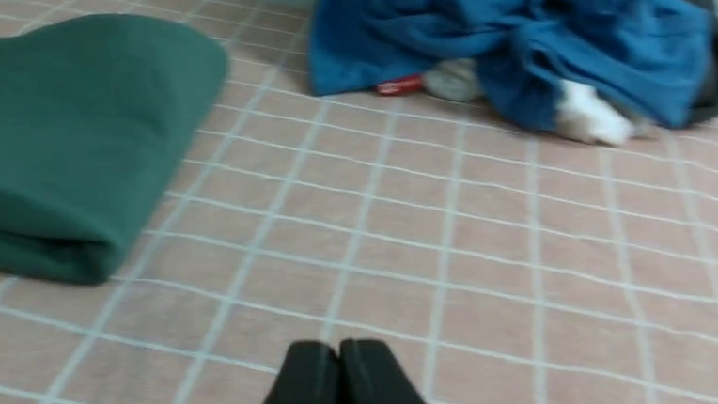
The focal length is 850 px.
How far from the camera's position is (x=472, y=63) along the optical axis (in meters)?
0.598

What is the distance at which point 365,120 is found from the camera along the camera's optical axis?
57.7 centimetres

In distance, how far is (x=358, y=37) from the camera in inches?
23.50

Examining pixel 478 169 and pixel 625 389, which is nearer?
pixel 625 389

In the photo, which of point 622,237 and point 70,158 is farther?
point 622,237

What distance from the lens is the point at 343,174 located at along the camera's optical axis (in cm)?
51.2

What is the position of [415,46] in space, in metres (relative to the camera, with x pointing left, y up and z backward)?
(-0.039, 0.107, -0.584)

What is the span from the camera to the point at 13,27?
24.63 inches

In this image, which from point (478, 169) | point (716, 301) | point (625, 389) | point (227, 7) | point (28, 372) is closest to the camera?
point (28, 372)

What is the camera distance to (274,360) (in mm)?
365

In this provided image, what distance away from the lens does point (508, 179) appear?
1.757 feet

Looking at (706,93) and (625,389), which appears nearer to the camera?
(625,389)

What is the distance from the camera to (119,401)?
33.2 centimetres

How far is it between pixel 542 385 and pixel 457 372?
3.8cm

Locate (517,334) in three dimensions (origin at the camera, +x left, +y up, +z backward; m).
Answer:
(-0.074, -0.062, -0.409)

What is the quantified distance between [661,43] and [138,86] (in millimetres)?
344

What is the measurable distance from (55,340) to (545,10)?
0.390m

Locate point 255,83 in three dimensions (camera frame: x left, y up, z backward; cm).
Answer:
(7.4, 8.5, -60.3)

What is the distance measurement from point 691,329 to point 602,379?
0.236ft

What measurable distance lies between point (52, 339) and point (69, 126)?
0.449ft

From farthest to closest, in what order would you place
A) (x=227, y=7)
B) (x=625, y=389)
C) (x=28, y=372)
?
(x=227, y=7) > (x=625, y=389) > (x=28, y=372)

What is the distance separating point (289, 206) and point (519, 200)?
141 mm

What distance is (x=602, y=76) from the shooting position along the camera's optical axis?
57.7 cm
